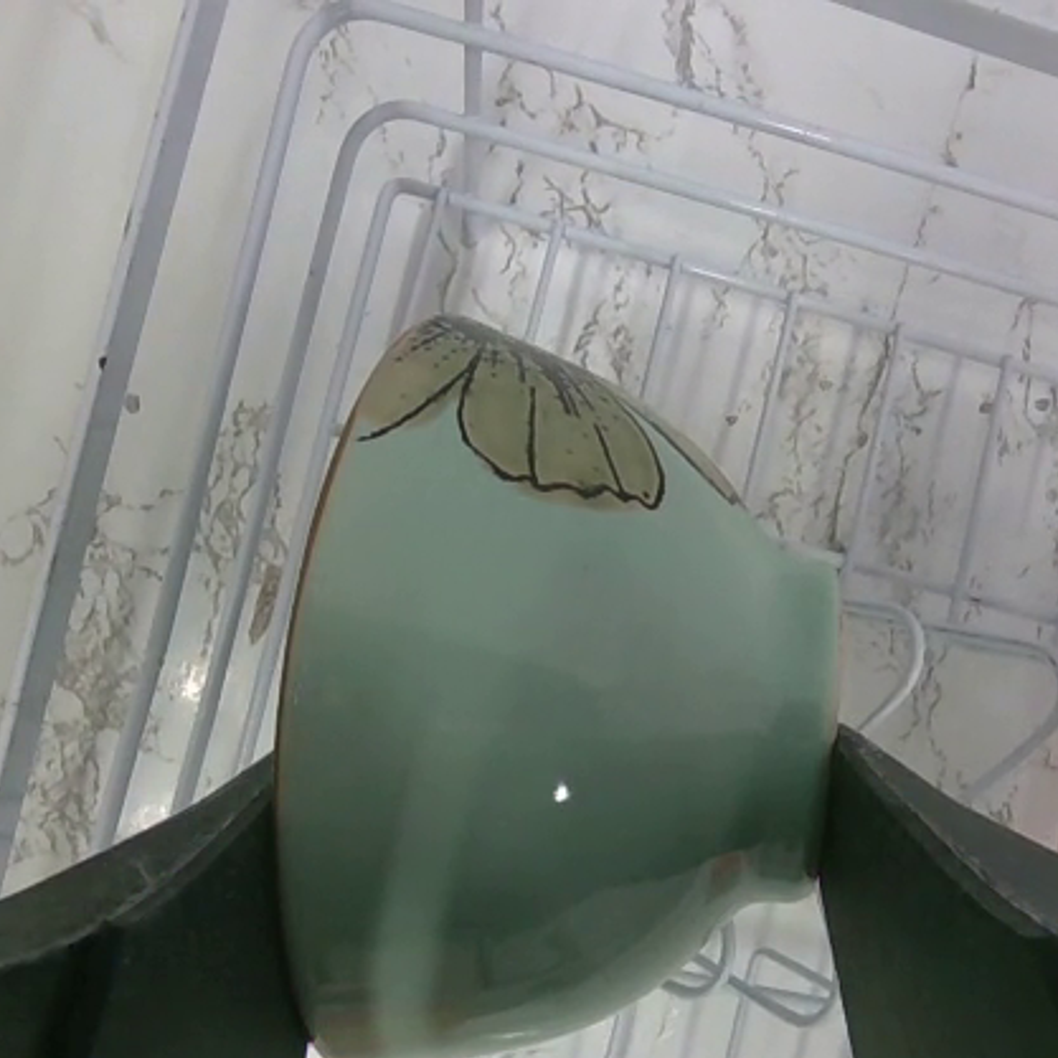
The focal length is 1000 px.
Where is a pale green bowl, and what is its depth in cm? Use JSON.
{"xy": [556, 709], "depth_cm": 10.9}
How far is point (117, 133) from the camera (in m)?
0.253
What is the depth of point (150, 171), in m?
0.254
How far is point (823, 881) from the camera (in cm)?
14.0
